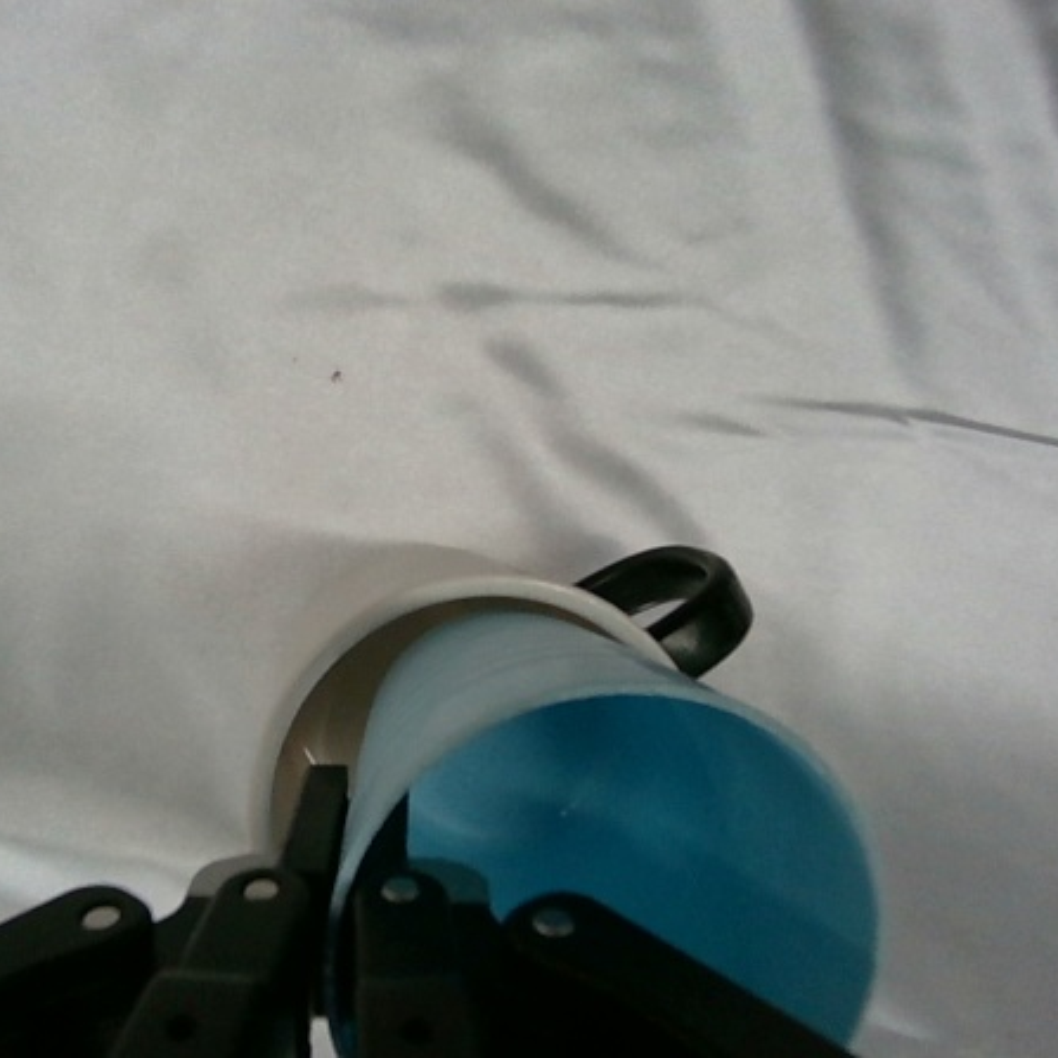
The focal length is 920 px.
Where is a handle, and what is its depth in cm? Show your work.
Position in the image: (706, 626)
Edges: (631, 556), (737, 643)
Apparent size = sqrt((737 - 631)^2 + (643 - 556)^2) = 137 px
True size: about 3.6 cm
Distance = focal length * true size / apparent size = 920 * 3.6 / 137 = 24.2 cm
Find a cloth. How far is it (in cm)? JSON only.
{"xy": [117, 278], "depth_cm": 24.8}
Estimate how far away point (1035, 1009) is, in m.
0.30
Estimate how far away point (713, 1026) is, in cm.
9.2
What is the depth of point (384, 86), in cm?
25.4
